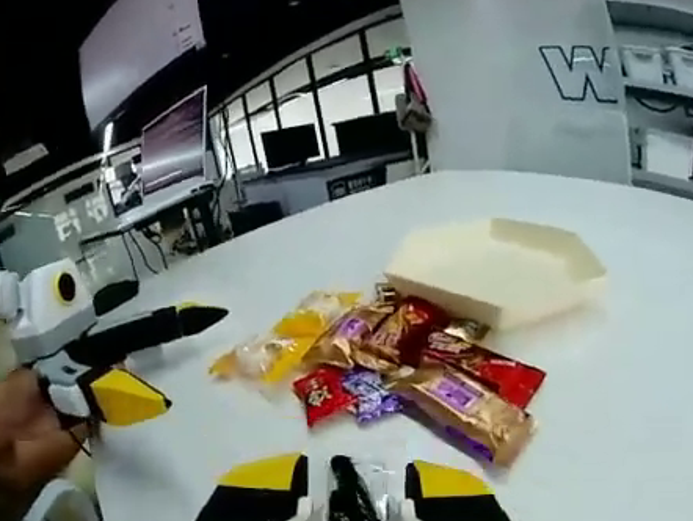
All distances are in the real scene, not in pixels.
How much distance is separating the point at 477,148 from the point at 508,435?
2714mm

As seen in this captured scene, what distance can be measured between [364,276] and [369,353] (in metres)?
0.157

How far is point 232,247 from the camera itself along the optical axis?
0.629 m

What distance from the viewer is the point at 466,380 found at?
165 millimetres

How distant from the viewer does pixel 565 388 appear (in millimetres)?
159

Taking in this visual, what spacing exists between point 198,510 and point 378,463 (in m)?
0.102

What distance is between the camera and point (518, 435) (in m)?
0.130

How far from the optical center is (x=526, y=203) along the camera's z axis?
23.08 inches

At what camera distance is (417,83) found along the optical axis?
2.452 m

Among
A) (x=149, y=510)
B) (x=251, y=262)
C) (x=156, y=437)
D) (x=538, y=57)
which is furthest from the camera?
(x=538, y=57)

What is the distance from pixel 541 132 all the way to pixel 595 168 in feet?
1.615

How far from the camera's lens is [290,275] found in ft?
1.363

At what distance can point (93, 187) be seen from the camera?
439.0cm

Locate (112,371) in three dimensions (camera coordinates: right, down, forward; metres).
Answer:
(-0.124, 0.053, 0.135)

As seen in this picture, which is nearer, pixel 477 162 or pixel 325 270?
pixel 325 270

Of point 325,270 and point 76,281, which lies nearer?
point 76,281

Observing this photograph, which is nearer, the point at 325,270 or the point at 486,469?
the point at 486,469

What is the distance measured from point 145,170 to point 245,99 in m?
4.973

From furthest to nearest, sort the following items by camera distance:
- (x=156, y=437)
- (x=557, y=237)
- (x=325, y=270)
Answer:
(x=325, y=270), (x=557, y=237), (x=156, y=437)

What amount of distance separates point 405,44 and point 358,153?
57.63 inches

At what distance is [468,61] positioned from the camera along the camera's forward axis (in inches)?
87.11

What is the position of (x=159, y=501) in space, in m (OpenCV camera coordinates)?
(-0.110, 0.131, 0.129)

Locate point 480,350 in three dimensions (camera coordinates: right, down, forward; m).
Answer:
(0.085, 0.055, 0.191)
